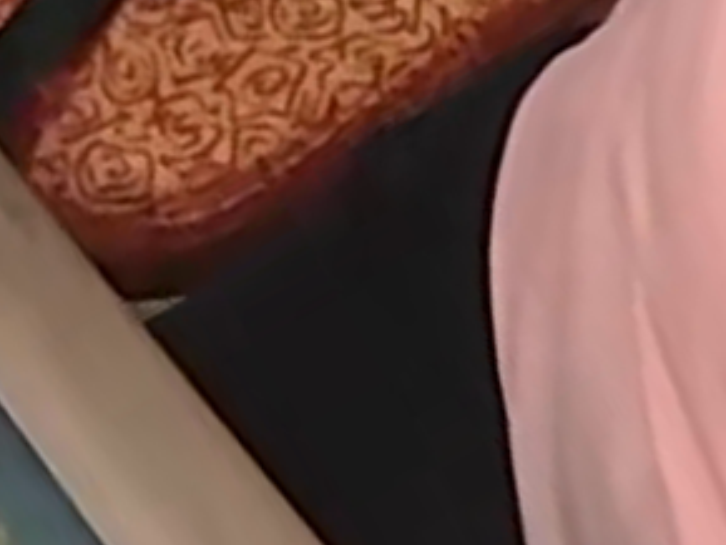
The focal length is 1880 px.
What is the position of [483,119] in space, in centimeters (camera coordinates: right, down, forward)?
(4.6, -5.8, 71.4)

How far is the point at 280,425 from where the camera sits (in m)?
0.547

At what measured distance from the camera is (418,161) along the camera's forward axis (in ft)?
2.344

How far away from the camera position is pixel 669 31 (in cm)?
35.8

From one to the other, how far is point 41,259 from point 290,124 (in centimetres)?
33.4

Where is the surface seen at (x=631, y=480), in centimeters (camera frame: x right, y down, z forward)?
(5.4, 4.2, 37.8)

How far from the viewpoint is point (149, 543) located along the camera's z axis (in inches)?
12.33

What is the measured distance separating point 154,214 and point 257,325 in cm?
12.2

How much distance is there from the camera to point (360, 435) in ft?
1.810

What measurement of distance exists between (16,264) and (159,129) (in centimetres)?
33.3

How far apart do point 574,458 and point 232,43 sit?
0.319m

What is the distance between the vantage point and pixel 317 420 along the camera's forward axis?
1.807 feet

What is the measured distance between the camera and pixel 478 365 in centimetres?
55.9

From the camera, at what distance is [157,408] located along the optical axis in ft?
1.062

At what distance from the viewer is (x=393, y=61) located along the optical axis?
0.687 metres

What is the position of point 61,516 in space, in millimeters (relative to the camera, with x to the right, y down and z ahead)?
(-52, 42, 326)
